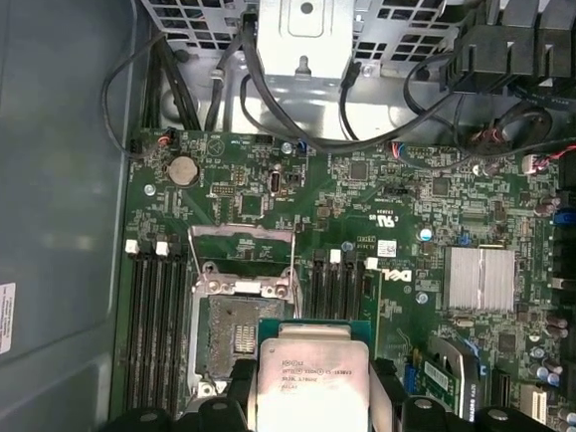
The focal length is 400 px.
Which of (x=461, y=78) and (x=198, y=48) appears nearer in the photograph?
(x=461, y=78)

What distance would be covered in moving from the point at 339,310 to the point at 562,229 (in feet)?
0.540

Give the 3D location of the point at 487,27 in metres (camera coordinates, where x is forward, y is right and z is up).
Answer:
(0.206, 0.105, 0.099)

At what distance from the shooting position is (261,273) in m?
0.274

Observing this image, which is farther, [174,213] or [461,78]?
[174,213]

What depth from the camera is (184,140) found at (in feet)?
0.922

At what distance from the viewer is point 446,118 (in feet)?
0.920

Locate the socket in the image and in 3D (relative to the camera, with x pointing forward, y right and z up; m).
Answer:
(236, 329), at (0.269, -0.035, -0.078)

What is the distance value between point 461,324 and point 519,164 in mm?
120

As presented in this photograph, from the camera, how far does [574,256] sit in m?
0.261

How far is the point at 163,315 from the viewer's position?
270 mm

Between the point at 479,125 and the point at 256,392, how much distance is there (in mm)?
244

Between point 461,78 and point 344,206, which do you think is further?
point 344,206

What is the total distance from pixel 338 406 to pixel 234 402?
0.189ft

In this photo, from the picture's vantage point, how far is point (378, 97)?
0.296 metres

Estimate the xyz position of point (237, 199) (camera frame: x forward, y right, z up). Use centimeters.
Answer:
(27.8, -3.6, 1.1)

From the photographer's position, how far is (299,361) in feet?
0.504

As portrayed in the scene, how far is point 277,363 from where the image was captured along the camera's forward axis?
15.3 cm
